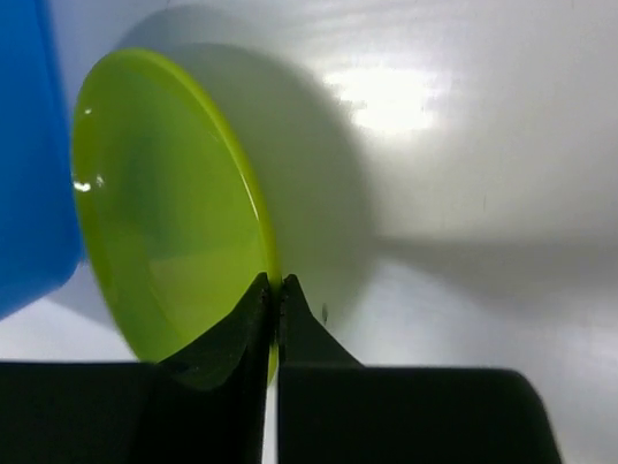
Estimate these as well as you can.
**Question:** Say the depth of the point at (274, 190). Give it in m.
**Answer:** 0.172m

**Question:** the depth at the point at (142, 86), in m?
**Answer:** 0.172m

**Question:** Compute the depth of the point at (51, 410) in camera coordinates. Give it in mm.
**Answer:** 31mm

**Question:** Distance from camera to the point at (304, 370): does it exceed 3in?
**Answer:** no

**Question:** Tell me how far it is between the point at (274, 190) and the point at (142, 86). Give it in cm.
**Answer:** 6.5cm

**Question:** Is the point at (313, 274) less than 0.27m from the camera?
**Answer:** yes

